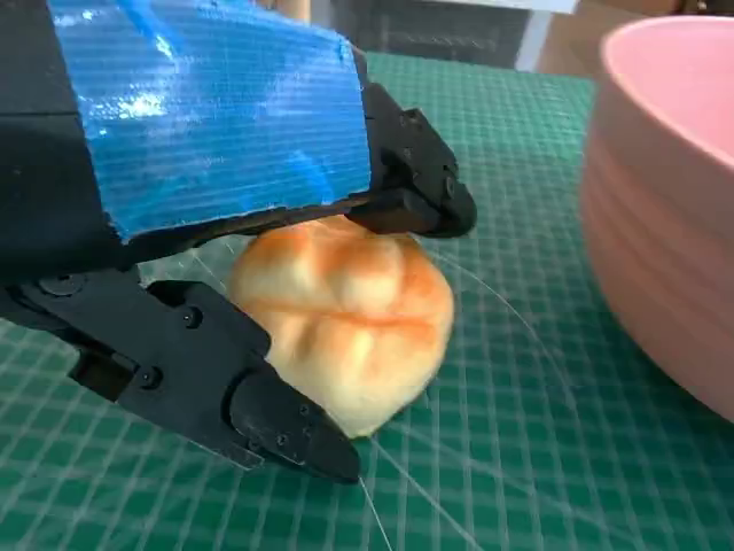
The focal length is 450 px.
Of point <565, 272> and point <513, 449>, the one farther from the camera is point <565, 272>.
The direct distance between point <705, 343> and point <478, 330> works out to eight centimetres.
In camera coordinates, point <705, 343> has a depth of eleven centimetres.
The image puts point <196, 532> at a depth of twelve centimetres.
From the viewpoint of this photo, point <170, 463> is thirteen centimetres away.
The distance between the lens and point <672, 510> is thirteen centimetres.
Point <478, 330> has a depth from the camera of eighteen centimetres.
